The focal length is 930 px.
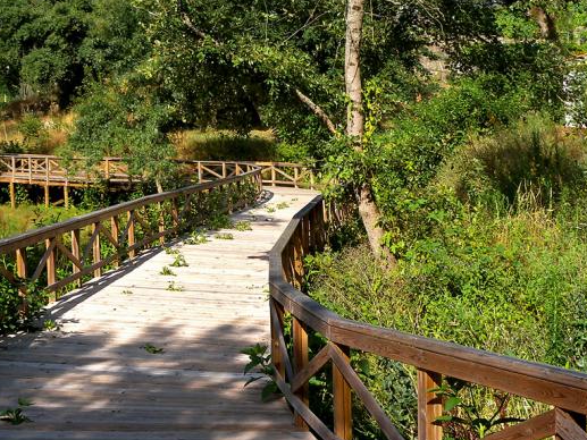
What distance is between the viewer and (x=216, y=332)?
9.73 metres

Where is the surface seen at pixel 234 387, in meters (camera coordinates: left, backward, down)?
(0.48, -7.49, 1.37)

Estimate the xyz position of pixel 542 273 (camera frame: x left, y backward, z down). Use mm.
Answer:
(-2431, -9350, 541)

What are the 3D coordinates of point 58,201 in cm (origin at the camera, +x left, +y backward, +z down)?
(1028, -4025, -83)

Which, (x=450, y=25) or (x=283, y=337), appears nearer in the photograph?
(x=283, y=337)

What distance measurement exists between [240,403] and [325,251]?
758 centimetres

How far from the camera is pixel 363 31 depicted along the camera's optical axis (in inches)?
602

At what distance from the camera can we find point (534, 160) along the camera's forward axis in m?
15.1

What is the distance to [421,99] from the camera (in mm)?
24151

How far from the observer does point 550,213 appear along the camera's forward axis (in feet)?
40.9

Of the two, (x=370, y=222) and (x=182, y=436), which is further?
(x=370, y=222)

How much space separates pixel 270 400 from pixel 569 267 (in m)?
3.95

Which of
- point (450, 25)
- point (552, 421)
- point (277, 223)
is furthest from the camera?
point (277, 223)

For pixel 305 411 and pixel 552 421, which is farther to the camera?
pixel 305 411

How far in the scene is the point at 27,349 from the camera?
331 inches

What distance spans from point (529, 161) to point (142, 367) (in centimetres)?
901

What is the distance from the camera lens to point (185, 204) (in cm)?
1897

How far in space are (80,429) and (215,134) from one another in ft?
126

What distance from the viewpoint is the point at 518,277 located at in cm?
949

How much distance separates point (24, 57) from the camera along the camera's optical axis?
4689cm

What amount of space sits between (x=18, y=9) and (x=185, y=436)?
44425mm

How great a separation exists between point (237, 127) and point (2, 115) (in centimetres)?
2002

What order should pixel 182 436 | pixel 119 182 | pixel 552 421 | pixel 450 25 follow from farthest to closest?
pixel 119 182 → pixel 450 25 → pixel 182 436 → pixel 552 421
